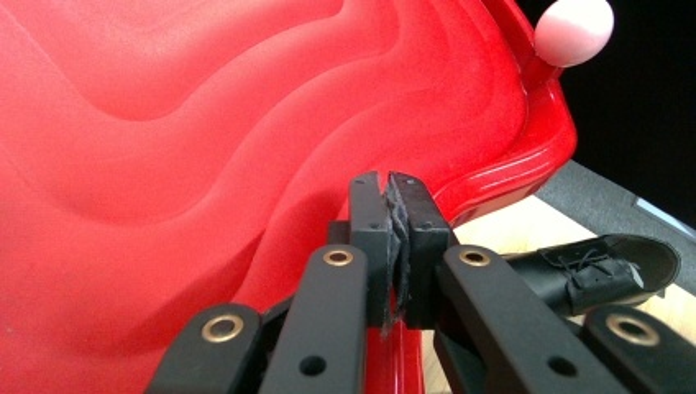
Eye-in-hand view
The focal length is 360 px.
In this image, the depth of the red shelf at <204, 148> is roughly 10 centimetres.
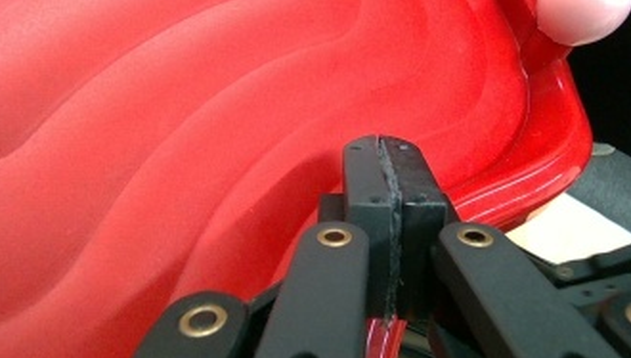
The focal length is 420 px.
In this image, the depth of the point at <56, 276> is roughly 7 centimetres.
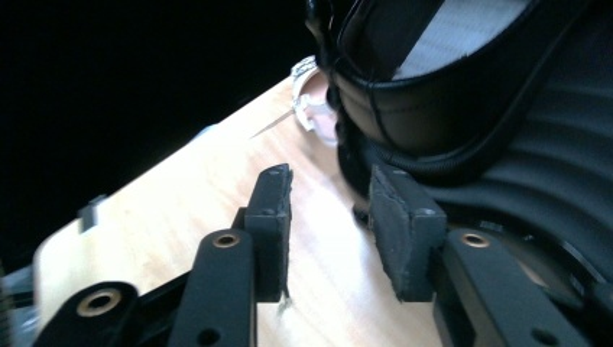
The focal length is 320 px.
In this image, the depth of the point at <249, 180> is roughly 38 centimetres.
